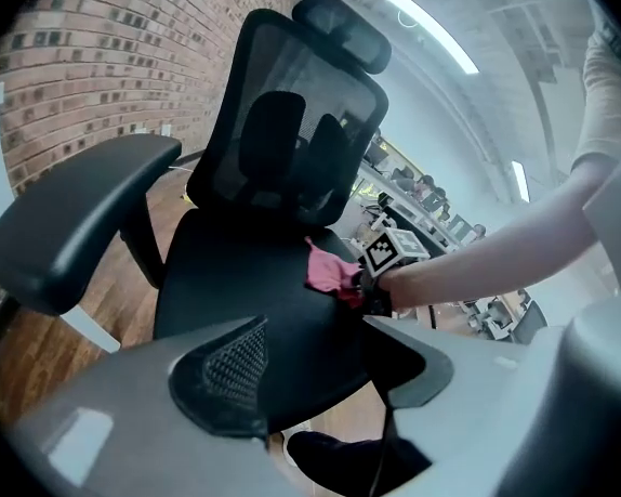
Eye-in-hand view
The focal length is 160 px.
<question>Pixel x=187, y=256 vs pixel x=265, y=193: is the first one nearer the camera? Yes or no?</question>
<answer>Yes.</answer>
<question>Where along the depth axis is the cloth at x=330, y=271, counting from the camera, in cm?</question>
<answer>40.7</answer>
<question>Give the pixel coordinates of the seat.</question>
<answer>x=247, y=283</answer>
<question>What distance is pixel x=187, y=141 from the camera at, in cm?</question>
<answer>108.1</answer>
